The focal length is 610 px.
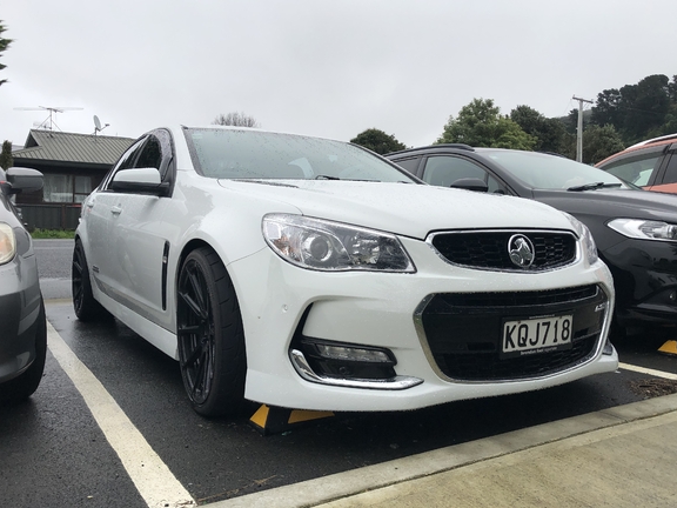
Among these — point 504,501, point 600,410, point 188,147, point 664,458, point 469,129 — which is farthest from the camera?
point 469,129

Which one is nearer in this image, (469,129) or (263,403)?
(263,403)

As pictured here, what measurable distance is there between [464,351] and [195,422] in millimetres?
1203

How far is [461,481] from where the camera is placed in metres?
1.98

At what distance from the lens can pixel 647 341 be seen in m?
4.23

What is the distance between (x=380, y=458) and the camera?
225 centimetres

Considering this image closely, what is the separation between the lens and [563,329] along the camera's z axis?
2.49m

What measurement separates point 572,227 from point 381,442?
1327 millimetres

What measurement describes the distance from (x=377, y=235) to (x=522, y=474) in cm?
97

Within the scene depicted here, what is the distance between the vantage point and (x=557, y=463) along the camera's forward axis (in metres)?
2.12

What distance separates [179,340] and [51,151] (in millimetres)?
29078

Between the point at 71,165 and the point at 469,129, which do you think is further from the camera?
the point at 469,129

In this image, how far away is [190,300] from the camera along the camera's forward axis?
2719 mm

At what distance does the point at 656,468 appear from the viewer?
6.93ft

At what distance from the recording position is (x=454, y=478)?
2.01 m

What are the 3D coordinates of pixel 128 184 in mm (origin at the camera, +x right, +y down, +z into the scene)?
(-1117, -373, 3243)

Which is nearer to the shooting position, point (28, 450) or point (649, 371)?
point (28, 450)

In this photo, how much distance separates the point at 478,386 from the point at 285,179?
58.1 inches

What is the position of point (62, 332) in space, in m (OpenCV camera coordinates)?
(-2.04, 0.58, 4.52)

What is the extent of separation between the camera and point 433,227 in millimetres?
2305

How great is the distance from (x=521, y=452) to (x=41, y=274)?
7.69m

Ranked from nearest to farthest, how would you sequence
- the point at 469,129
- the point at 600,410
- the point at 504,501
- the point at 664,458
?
the point at 504,501 → the point at 664,458 → the point at 600,410 → the point at 469,129

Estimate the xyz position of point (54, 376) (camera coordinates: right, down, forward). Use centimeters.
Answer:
(-156, 68, 336)
